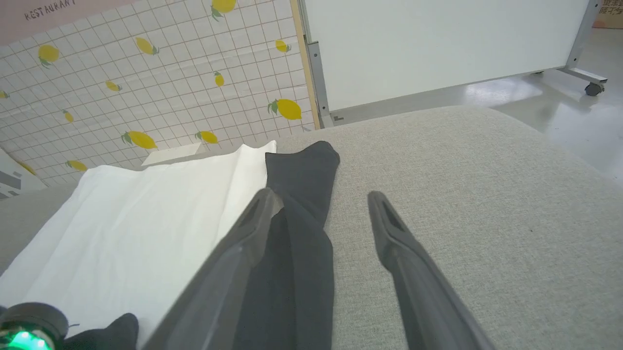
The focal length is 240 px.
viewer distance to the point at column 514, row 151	29.5 cm.
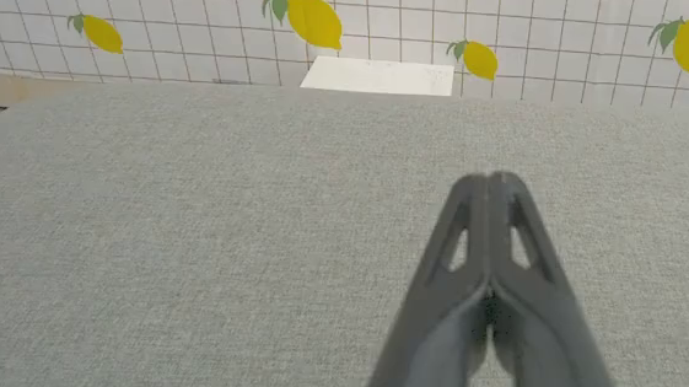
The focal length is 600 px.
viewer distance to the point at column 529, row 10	83.0 cm.
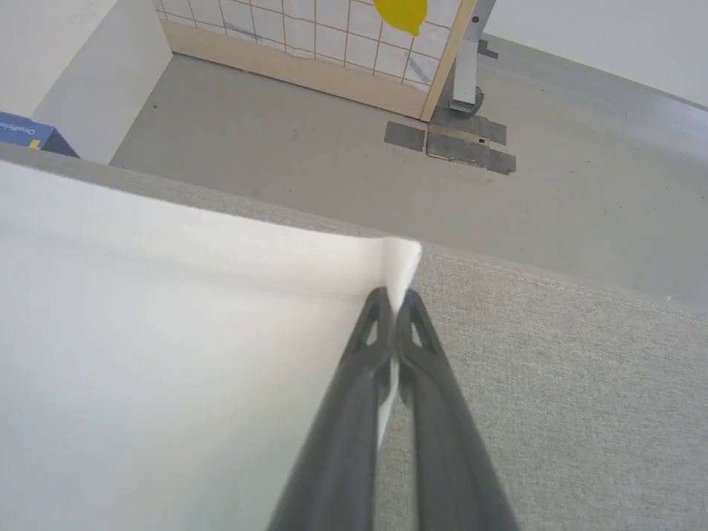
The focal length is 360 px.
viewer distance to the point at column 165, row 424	15.3 cm.
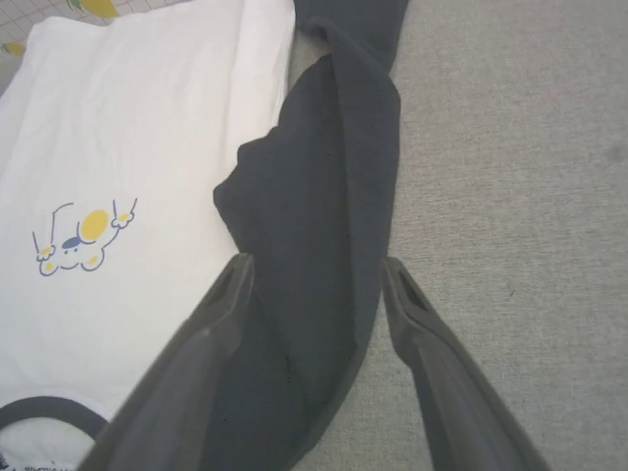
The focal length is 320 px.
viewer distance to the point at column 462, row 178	18.7 cm.
